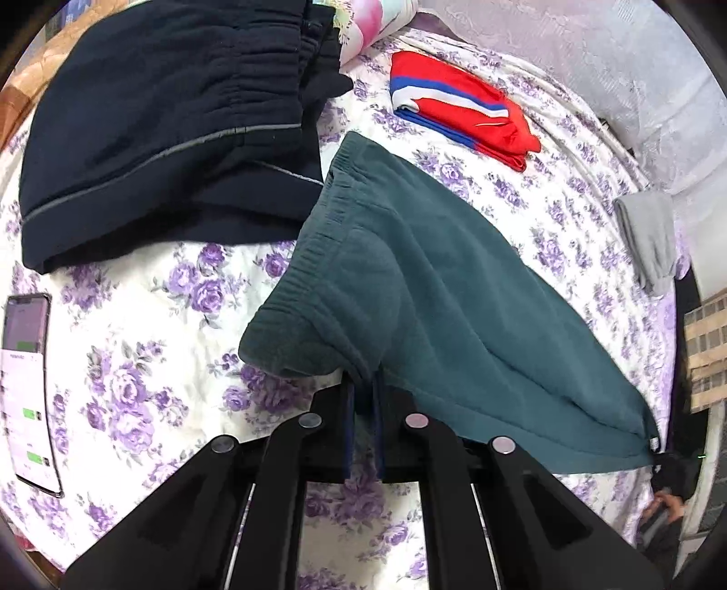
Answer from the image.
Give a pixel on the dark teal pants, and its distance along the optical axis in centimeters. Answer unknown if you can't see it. (423, 295), 16.8 cm
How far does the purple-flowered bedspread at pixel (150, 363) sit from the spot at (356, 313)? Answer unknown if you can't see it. 12.0 cm
